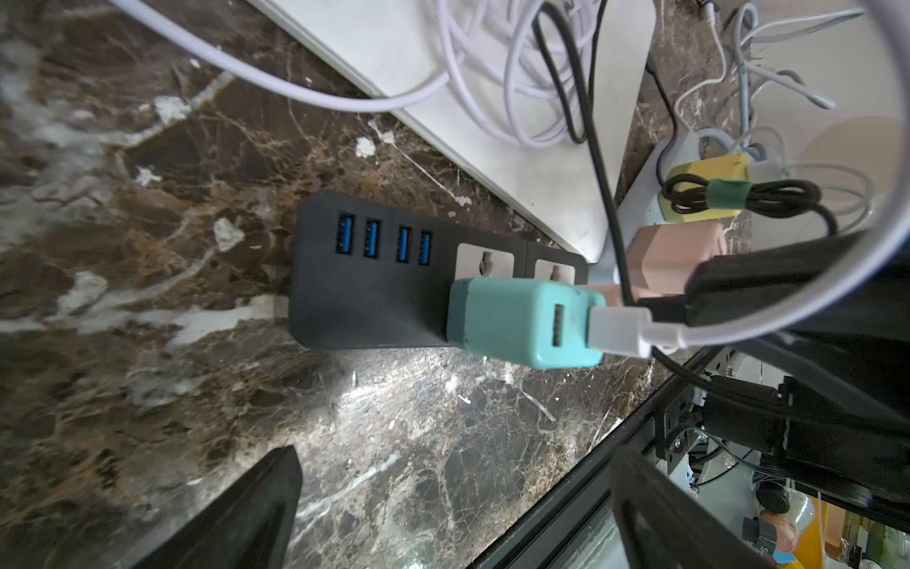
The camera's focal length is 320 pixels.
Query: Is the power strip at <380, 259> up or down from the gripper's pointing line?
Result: up
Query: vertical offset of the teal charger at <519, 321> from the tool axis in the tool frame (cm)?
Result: 3.5 up
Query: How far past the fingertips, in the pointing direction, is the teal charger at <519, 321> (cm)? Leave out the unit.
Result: 2.0
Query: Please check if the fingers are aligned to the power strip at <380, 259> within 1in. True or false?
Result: false
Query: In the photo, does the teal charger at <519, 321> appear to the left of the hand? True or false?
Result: false
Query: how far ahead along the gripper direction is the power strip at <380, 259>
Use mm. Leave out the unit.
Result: 41
